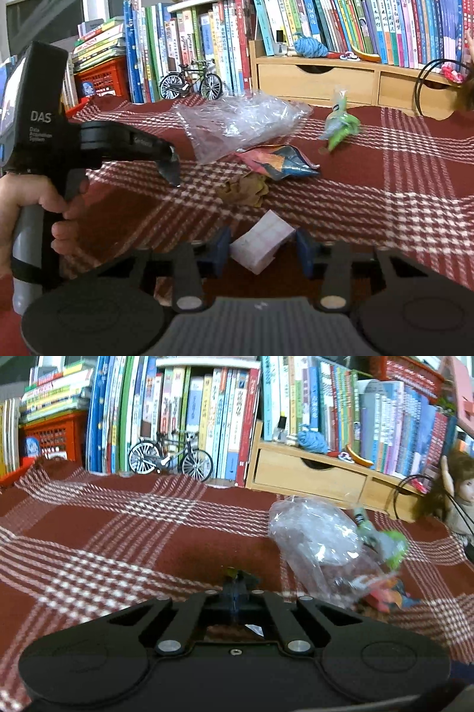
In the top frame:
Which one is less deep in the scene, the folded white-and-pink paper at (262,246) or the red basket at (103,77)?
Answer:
the folded white-and-pink paper
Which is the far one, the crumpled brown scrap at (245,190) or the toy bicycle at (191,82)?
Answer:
the toy bicycle
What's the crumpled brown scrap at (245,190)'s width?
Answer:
29 mm
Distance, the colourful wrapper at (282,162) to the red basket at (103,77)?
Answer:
649 mm
